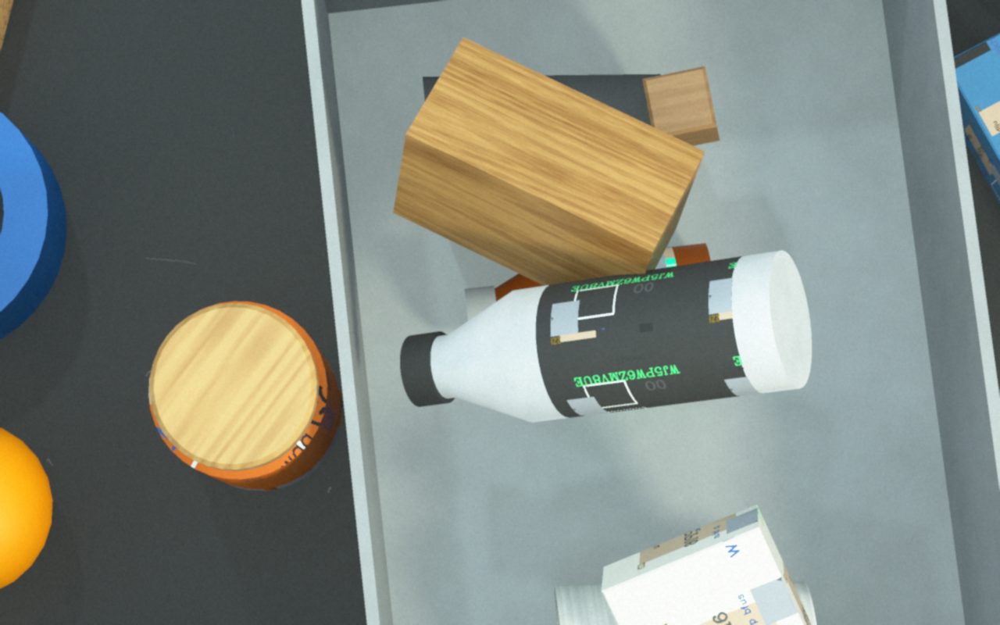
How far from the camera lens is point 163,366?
3.316ft

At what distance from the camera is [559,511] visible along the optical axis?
1124mm

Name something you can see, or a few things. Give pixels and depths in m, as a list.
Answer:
- bottle [623, 342]: 0.988 m
- jar [245, 396]: 1.009 m

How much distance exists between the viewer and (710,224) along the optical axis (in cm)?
113.9

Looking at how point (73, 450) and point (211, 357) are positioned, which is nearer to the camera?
point (211, 357)

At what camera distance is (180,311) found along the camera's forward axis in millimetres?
1138

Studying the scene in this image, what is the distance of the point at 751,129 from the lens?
45.05 inches

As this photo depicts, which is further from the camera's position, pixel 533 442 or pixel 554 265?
pixel 533 442

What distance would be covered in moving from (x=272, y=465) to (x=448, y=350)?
0.278ft

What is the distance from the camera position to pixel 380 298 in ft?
3.726

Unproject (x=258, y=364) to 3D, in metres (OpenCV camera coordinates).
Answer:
(-0.096, 0.021, 1.011)

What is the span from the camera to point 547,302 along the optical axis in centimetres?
100.9

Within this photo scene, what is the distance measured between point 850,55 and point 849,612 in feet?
0.821

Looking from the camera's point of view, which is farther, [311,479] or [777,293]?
[311,479]

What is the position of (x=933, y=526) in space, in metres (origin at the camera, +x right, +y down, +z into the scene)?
(0.191, 0.095, 1.123)

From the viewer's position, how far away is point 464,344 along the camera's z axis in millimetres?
1025

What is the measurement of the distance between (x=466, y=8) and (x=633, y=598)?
290 millimetres

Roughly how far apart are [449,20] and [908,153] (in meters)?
0.215
